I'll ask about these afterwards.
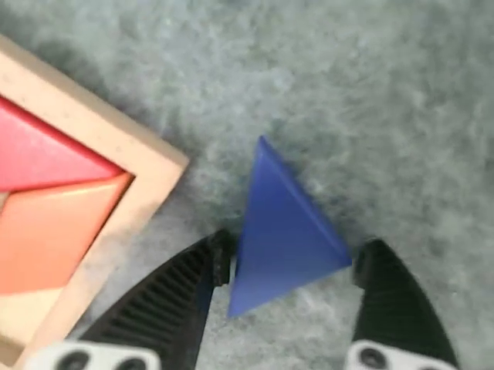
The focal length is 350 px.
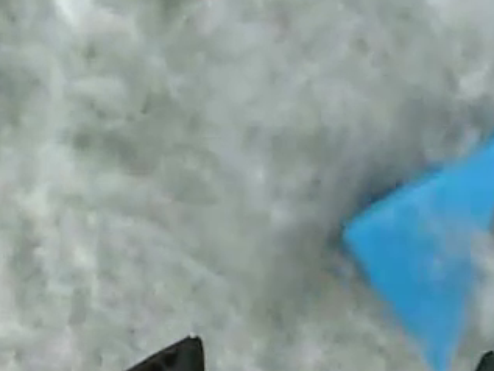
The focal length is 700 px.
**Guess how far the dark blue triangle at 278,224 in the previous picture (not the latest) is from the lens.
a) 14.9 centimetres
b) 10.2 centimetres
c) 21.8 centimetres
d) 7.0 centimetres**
b)

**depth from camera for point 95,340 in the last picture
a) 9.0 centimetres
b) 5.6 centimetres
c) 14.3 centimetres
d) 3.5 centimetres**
c)

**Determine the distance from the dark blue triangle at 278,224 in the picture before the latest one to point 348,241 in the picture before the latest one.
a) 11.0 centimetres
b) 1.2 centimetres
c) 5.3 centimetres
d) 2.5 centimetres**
d)

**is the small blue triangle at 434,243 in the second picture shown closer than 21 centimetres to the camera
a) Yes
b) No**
a)

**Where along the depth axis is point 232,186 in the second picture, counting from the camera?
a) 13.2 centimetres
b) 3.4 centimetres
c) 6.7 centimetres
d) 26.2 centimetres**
a)

